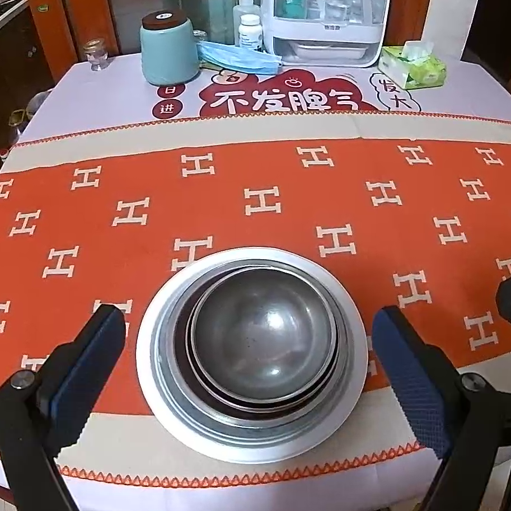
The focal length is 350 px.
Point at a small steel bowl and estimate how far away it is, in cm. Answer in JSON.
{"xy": [263, 331], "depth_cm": 26.3}
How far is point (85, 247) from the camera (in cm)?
40.9
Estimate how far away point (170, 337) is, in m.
0.295
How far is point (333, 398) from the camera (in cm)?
28.0
